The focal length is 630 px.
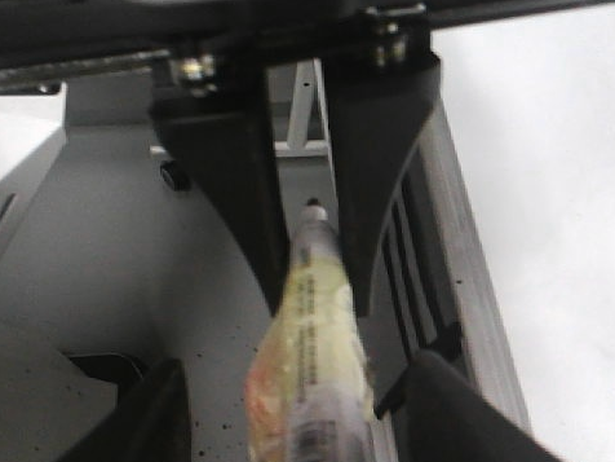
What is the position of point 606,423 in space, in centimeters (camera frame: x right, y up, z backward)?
(12.2, -7.9, -26.2)

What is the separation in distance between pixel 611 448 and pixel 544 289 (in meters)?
0.07

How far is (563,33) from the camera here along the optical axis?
32.1 cm

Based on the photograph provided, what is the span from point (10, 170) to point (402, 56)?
415mm

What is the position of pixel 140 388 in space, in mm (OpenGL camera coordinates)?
(-26, -24, -98)

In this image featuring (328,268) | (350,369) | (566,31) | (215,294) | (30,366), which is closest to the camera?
(350,369)

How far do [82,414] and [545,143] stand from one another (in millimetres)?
693

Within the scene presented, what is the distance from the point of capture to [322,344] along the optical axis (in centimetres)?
13.0

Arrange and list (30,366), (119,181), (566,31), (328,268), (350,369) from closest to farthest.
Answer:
(350,369) < (328,268) < (566,31) < (30,366) < (119,181)

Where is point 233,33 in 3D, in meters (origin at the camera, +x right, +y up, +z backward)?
(-0.016, 0.042, -0.133)

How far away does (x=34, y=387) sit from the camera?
0.70 metres

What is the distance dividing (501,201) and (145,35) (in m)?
0.23

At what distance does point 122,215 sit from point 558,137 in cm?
109.0

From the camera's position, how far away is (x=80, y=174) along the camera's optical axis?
1.32 m

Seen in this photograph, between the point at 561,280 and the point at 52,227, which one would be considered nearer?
the point at 561,280

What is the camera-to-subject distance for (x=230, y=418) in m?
1.10

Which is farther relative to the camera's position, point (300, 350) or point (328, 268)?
point (328, 268)

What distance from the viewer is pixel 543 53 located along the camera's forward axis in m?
0.33

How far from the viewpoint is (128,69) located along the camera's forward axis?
0.14m

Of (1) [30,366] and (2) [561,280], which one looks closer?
(2) [561,280]

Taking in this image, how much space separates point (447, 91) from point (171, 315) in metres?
0.92

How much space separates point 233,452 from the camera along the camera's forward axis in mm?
1070

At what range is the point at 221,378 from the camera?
1135 mm
